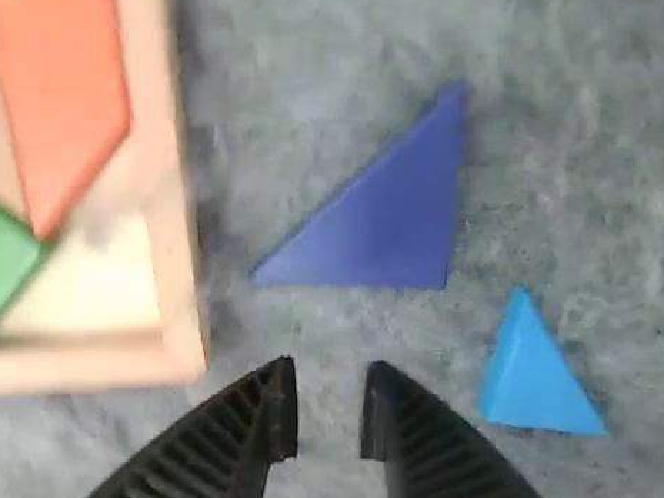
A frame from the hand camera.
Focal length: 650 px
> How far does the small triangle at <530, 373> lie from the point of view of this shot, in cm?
The depth is 16 centimeters.
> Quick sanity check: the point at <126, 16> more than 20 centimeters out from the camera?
nope
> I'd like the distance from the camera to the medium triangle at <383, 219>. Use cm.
Roughly 15 centimeters.
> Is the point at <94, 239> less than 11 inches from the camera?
yep
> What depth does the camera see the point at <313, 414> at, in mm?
It's roughly 173 millimeters from the lens.
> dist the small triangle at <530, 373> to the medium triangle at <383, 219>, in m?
About 0.05 meters apart.
